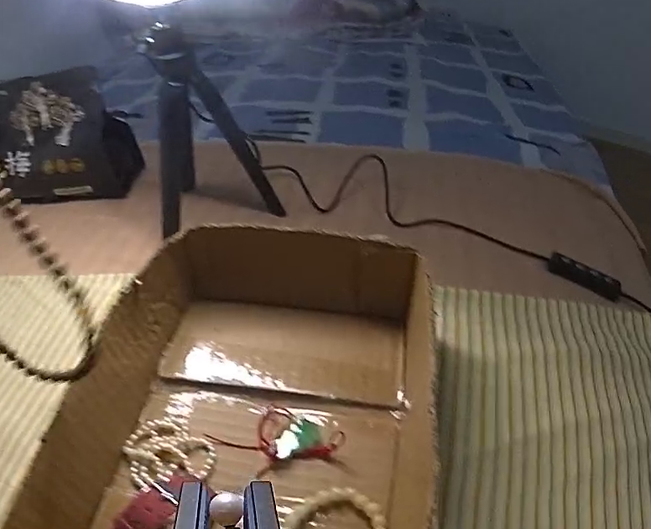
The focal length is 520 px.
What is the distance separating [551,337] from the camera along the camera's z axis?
1.138 ft

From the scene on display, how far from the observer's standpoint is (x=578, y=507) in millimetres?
245

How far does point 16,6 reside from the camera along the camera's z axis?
31.51 inches

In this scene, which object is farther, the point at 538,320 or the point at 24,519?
the point at 538,320

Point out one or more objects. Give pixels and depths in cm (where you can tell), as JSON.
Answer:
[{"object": "pearl earring", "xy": [226, 509]}, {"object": "cream bead strand", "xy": [165, 447]}, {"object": "tripod", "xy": [181, 140], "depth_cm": 40.0}, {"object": "cream bracelet", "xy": [340, 520]}, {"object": "cardboard box", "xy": [101, 393], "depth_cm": 25.3}, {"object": "black bag", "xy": [35, 144], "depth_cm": 48.4}]

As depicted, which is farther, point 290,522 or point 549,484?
point 549,484

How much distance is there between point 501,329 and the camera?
1.158 ft

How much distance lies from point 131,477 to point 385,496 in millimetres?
140

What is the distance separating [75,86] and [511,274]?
434 millimetres

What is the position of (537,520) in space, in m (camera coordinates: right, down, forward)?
(0.122, 0.130, 0.241)

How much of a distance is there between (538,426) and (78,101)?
485mm

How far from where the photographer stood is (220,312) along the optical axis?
355 millimetres

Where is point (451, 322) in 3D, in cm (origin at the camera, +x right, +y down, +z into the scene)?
(9.0, 3.8, 35.8)

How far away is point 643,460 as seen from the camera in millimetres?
264

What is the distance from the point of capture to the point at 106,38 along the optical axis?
43.97 inches

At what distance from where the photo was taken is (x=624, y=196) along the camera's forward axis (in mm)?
1269

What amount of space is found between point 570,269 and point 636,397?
0.14 metres

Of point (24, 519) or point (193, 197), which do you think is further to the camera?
point (193, 197)
